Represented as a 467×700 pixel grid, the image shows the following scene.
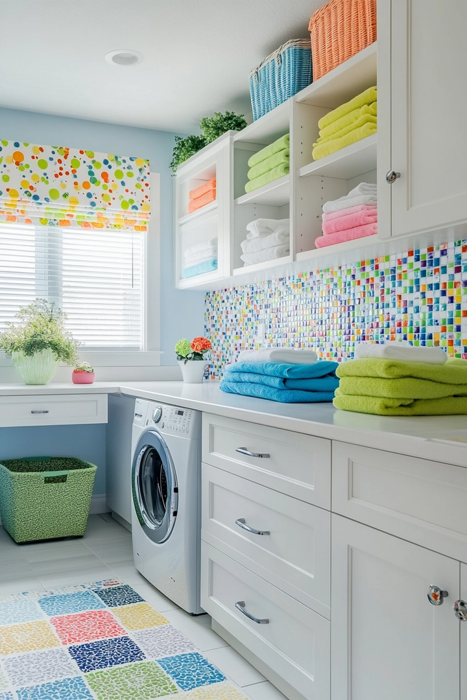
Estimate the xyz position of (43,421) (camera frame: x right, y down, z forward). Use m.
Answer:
(-0.94, 0.35, 3.10)

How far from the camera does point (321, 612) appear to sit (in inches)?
61.1

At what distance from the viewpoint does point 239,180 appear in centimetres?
312

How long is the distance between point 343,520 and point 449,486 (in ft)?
1.21

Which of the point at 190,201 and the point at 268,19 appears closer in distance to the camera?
the point at 268,19

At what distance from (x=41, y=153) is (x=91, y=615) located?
8.13ft

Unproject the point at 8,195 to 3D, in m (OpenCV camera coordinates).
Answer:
(-1.25, -0.86, 3.48)

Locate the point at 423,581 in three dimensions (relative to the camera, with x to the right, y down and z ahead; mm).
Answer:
(368, 450, 1217)

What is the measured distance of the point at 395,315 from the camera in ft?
7.81

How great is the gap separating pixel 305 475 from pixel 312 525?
0.42 ft

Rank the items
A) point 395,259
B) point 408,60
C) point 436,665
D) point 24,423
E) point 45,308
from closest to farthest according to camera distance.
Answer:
point 436,665
point 408,60
point 395,259
point 24,423
point 45,308

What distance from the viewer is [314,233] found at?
8.52ft

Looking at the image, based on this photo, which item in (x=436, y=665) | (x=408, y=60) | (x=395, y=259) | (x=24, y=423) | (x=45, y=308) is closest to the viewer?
(x=436, y=665)

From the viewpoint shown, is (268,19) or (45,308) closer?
(268,19)

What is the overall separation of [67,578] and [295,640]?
143cm

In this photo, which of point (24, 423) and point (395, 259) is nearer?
point (395, 259)

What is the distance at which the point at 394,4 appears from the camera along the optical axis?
183 cm

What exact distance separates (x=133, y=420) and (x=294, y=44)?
5.77 feet

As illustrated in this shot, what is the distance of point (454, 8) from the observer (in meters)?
1.62

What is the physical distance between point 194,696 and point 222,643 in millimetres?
353

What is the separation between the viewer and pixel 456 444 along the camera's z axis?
1138 mm

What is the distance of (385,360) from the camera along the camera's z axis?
167 cm

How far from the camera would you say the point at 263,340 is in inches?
132
